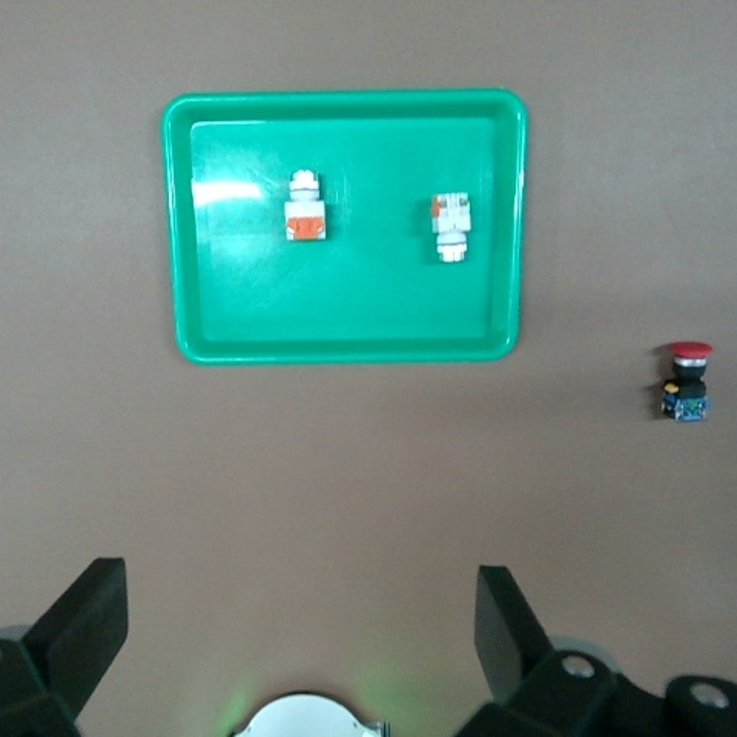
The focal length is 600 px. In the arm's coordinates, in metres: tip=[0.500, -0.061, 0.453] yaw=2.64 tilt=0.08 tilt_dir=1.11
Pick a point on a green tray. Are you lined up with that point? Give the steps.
Green tray: at (343, 350)
Going straight down, the gripper lands at: (327, 363)
Gap right in the image ~ 0.016 m
Gap up in the image ~ 0.012 m
Image right, in the arm's axes = (cos(yaw), sin(yaw)) = (cos(2.64), sin(2.64)) = (-0.877, 0.481)
Image up, in the arm's axes = (-sin(yaw), cos(yaw)) = (-0.481, -0.877)
Move = gap right * image right + gap up * image up = 0.016 * (-0.877, 0.481) + 0.012 * (-0.481, -0.877) = (-0.020, -0.003) m
Target = tip + move = (0.500, -0.061) + (-0.020, -0.003) = (0.480, -0.064) m
Length of the move = sqrt((-0.020)**2 + (-0.003)**2) = 0.02022 m
Lined up (within 0.02 m)? 0.02022 >= 0.02, so no
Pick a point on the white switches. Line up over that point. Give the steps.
White switches: at (306, 206)
Going straight down, the gripper lands at: (327, 363)
Gap right in the image ~ -0.016 m
Gap up in the image ~ 0.151 m
Image right, in the arm's axes = (cos(yaw), sin(yaw)) = (cos(2.64), sin(2.64)) = (-0.877, 0.481)
Image up, in the arm's axes = (-sin(yaw), cos(yaw)) = (-0.481, -0.877)
Move = gap right * image right + gap up * image up = -0.016 * (-0.877, 0.481) + 0.151 * (-0.481, -0.877) = (-0.059, -0.140) m
Target = tip + move = (0.500, -0.061) + (-0.059, -0.140) = (0.441, -0.201) m
Length of the move = sqrt((-0.059)**2 + (-0.140)**2) = 0.152 m
Already lined up (within 0.02 m)? 0.152 >= 0.02, so no
